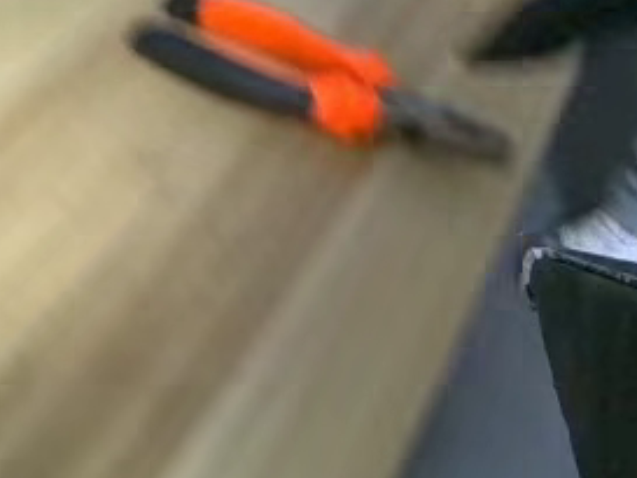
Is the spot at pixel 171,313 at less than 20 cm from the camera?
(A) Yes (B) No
(B) No
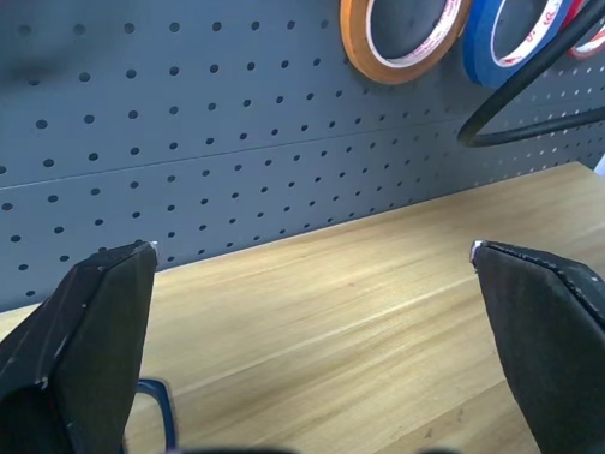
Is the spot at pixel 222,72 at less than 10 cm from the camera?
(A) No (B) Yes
(A) No
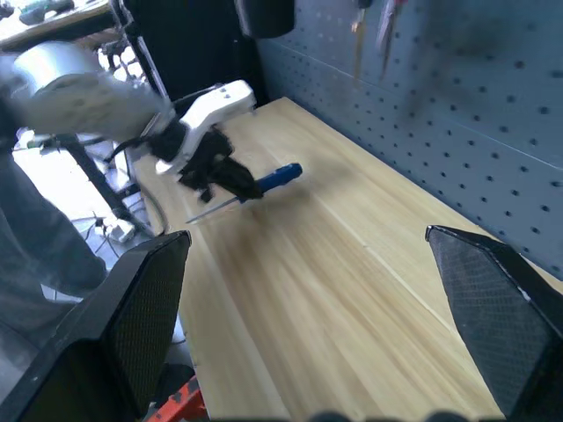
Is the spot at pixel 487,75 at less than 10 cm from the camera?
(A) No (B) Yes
(A) No
